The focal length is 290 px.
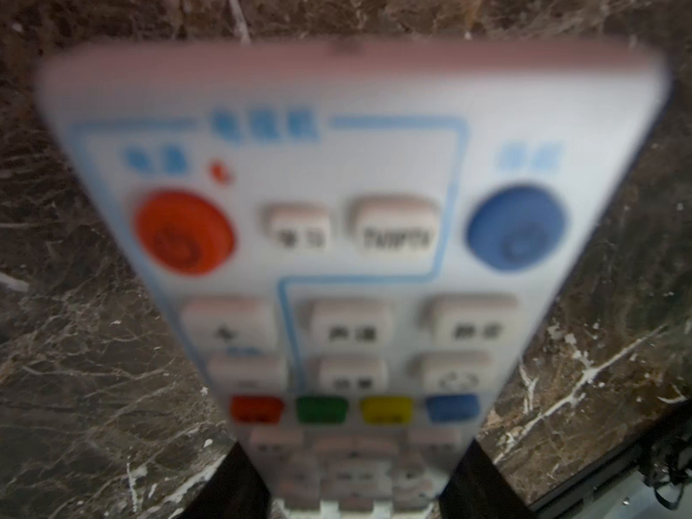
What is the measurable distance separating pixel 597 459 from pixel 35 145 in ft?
1.57

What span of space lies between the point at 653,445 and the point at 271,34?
1.608 feet

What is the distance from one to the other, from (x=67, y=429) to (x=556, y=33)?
0.32m

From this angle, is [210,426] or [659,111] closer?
[210,426]

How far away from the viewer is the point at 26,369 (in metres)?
0.13

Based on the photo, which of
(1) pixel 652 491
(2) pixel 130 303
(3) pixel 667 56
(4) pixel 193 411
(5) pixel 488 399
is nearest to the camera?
(5) pixel 488 399

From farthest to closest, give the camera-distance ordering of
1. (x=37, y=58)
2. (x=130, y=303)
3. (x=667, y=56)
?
(x=667, y=56)
(x=130, y=303)
(x=37, y=58)

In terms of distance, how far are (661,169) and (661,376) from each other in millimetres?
211

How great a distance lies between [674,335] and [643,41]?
0.26 meters

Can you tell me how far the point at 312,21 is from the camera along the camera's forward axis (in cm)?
12.5

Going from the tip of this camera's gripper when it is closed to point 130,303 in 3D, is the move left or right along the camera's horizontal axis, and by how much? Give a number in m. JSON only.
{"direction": "left", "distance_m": 0.099}

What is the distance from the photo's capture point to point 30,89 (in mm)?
106

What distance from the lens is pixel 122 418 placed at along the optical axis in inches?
5.83

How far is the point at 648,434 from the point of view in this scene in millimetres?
313

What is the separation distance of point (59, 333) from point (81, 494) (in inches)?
3.28

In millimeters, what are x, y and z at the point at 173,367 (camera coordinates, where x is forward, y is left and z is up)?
(148, 85, -50)

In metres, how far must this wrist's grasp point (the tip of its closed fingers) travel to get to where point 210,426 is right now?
0.10

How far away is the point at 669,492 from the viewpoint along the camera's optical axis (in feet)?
1.14

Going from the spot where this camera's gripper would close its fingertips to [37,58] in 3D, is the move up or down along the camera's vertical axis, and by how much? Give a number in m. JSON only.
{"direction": "up", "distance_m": 0.115}

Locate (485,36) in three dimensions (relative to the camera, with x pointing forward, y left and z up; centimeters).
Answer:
(14.8, -7.4, 11.0)

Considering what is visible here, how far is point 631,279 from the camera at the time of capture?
0.24 meters

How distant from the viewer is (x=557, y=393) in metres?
0.25

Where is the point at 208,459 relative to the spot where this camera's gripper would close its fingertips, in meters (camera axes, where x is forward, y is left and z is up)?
(0.068, 0.076, -0.053)

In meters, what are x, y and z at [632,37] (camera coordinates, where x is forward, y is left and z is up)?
(0.175, -0.182, 0.131)

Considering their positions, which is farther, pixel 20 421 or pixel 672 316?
pixel 672 316

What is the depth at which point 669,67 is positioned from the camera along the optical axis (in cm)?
19.0
